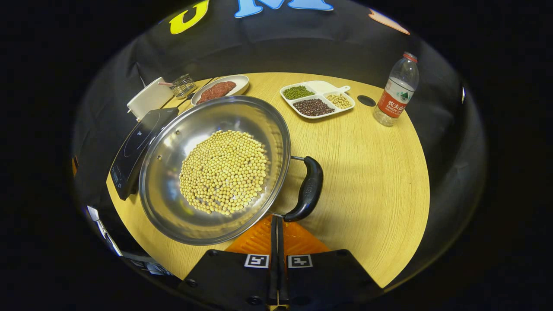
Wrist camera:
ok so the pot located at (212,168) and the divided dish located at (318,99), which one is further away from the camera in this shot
The divided dish
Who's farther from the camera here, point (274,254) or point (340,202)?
Point (340,202)
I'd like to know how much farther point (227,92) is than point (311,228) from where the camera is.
About 20.6 centimeters
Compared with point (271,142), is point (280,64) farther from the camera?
Yes
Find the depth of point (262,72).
About 43.9 centimeters
